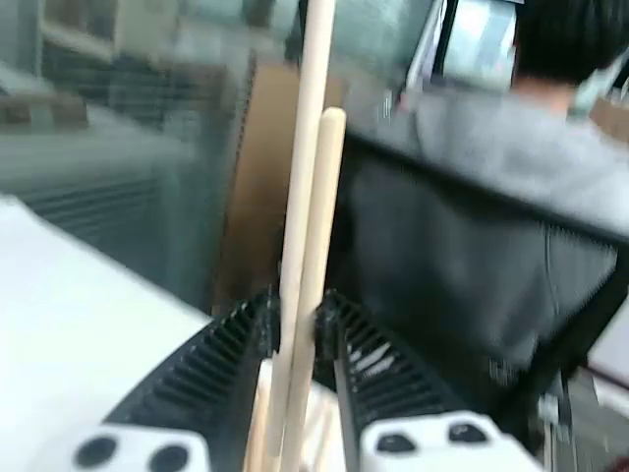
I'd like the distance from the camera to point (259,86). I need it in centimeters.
75.2 cm
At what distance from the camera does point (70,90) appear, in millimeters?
688 mm
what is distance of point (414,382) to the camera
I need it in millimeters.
92 mm
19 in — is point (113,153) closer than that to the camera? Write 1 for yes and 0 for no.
0
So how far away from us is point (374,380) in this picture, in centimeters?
9.3 cm
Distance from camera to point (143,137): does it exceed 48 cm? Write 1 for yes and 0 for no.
1
